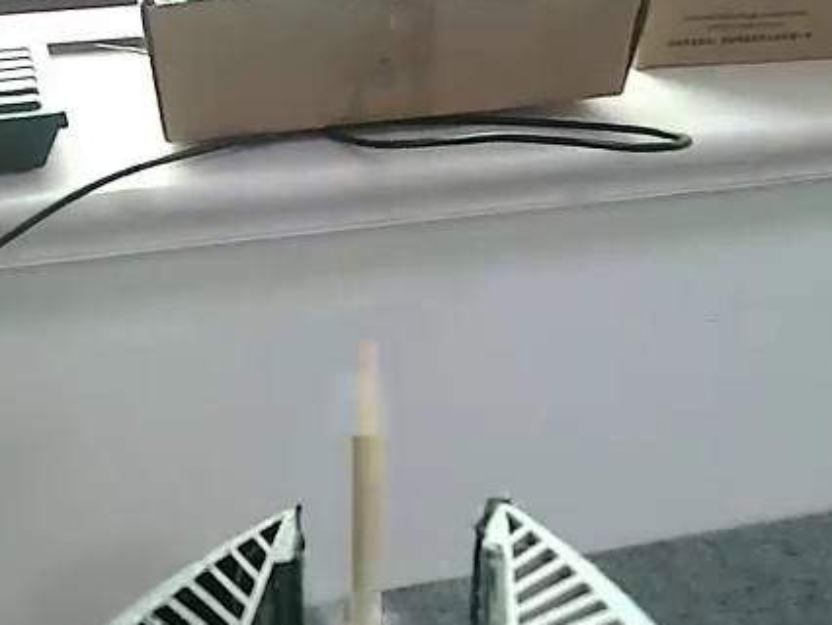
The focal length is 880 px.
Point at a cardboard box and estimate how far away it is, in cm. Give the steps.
Position in the image: (299, 61)
Edges: (147, 38), (637, 38)
Span in pixels = 637 − 147 = 490 px
Physical span ≈ 18.3 cm
Distance from the camera = focal length × physical span ÷ span in pixels = 880 × 18.3 ÷ 490 = 32.9 cm
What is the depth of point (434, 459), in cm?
45.2
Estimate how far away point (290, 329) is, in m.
0.384
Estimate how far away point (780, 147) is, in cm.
35.7
